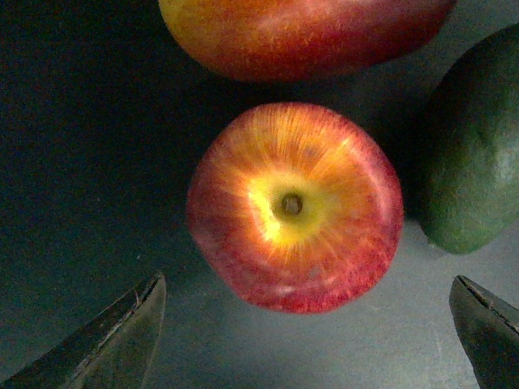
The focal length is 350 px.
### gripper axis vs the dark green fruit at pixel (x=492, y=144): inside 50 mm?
no

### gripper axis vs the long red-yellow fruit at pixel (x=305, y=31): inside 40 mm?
no

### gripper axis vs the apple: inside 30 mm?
yes

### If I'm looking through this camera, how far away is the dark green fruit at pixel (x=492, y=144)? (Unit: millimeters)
120 mm

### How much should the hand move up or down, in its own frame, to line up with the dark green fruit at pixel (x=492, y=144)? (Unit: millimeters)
up by 29 mm

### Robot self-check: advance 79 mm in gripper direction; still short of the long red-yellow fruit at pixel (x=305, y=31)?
no

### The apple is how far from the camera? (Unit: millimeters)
109 mm

